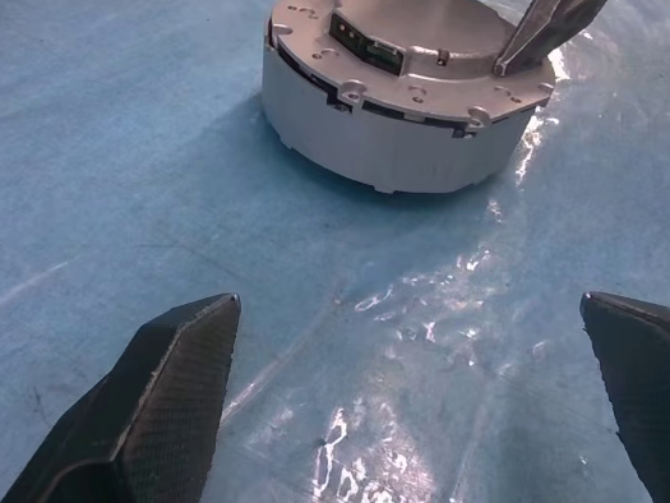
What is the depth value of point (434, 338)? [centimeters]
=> That's 12.4cm.
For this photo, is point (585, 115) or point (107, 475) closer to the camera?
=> Should be point (107, 475).
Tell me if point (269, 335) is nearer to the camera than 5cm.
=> No
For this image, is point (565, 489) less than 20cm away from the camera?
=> Yes
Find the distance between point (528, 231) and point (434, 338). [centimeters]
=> Straight line: 5.7cm.
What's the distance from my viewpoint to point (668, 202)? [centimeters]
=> I'd estimate 18.0cm.
